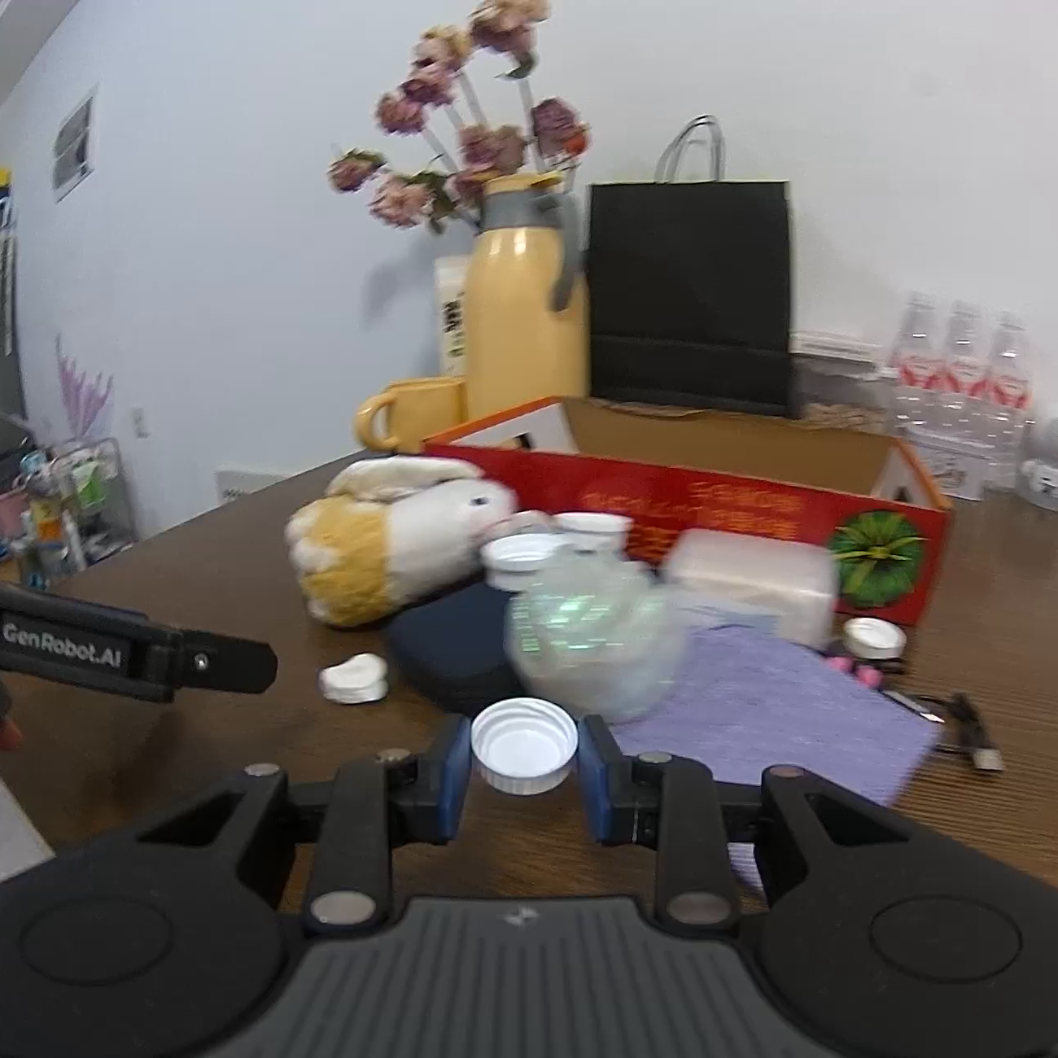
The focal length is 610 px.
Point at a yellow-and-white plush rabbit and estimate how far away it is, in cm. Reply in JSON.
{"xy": [393, 554], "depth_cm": 29.1}
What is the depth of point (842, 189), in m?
0.553
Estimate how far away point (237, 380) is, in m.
1.160
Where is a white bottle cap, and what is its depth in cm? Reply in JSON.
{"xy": [525, 758], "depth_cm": 11.9}
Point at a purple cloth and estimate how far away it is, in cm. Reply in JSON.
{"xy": [784, 717], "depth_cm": 20.4}
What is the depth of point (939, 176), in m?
0.479
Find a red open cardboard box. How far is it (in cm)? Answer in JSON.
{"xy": [686, 505], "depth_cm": 32.6}
